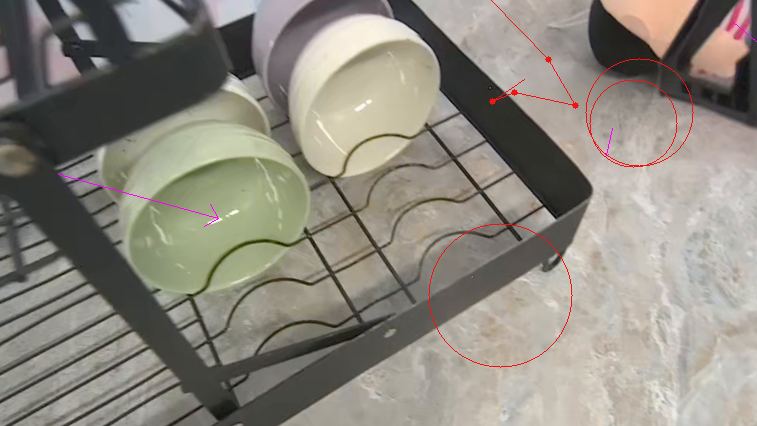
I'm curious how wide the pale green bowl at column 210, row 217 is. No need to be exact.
11 cm

